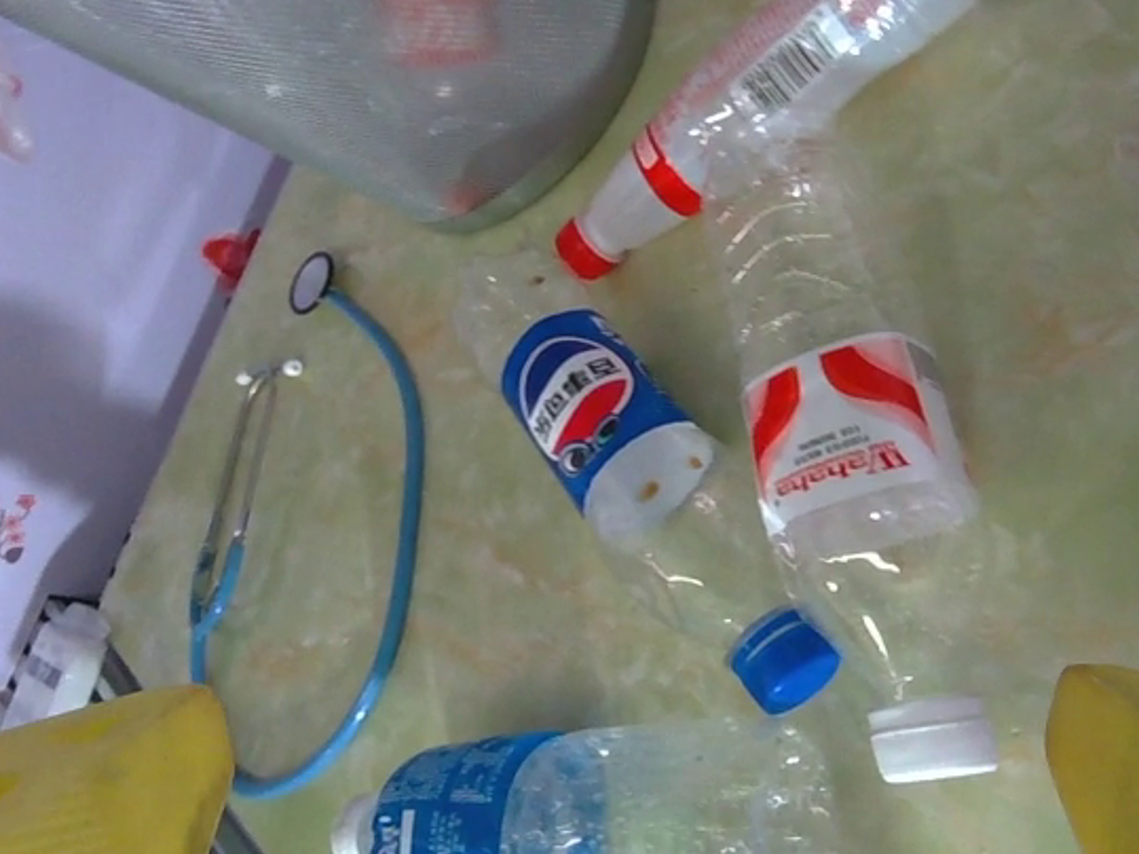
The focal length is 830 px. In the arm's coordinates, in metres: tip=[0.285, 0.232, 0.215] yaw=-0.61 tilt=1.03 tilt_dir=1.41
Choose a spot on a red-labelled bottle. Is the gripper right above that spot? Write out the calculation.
Red-labelled bottle: pixel (859, 440)
Where the gripper would land: (1011, 751)
Gap right in the image ≈ -0.016 m
Gap up in the image ≈ 0.083 m
Image right, in the arm's axes = (cos(yaw), sin(yaw)) = (cos(-0.61), sin(-0.61)) = (0.820, -0.573)
Image up, in the arm's axes = (-sin(yaw), cos(yaw)) = (0.573, 0.820)
Move = gap right · image right + gap up · image up = -0.016 · (0.820, -0.573) + 0.083 · (0.573, 0.820) = (0.034, 0.077) m
Target = tip + move = (0.285, 0.232) + (0.034, 0.077) = (0.319, 0.309) m
Distance to move = √(0.034² + 0.077²) = 0.084 m
Lined up (within 0.02 m)? 0.084 ≥ 0.02, so no
